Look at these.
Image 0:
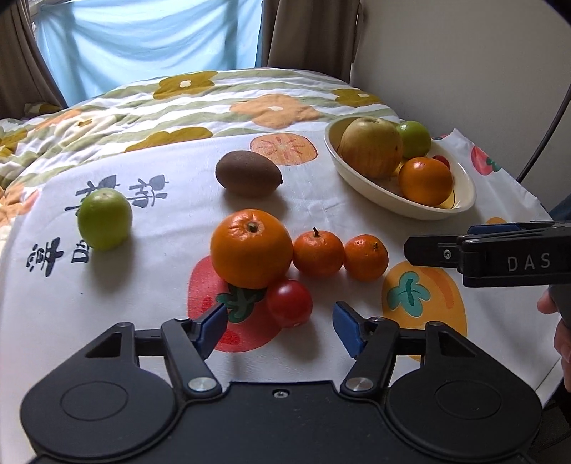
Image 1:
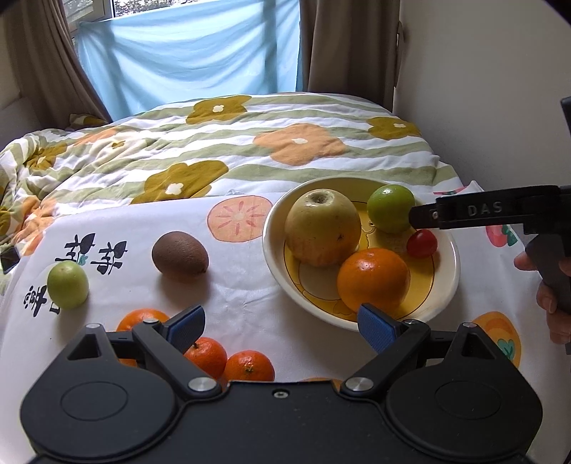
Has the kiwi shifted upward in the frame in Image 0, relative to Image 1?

yes

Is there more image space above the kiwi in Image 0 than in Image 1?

no

